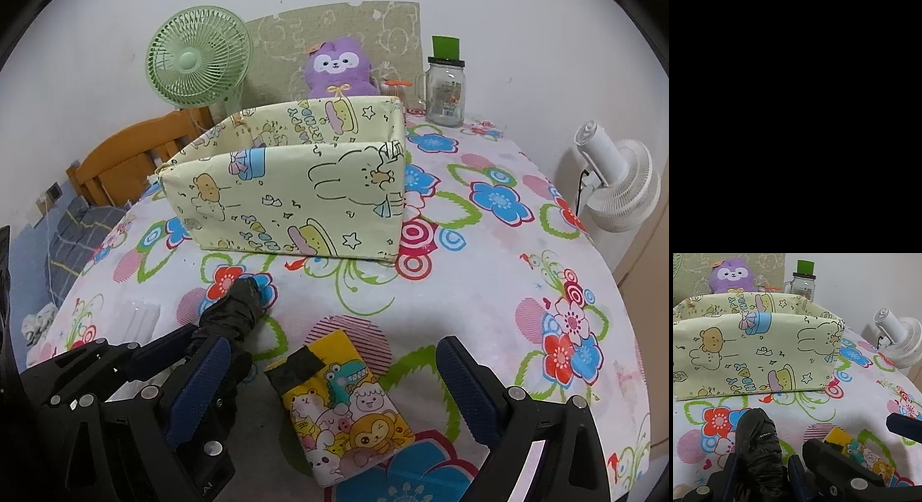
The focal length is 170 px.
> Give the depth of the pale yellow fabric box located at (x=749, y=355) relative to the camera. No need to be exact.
6 inches
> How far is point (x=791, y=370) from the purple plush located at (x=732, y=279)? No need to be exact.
16 inches
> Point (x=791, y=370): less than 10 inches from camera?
Yes
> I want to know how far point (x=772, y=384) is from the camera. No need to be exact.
8 inches
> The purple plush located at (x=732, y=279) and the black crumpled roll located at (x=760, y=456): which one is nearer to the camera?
The black crumpled roll
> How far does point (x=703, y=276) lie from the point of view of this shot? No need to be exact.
18 inches
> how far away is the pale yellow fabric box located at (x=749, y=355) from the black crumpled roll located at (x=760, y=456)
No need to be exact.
4 inches
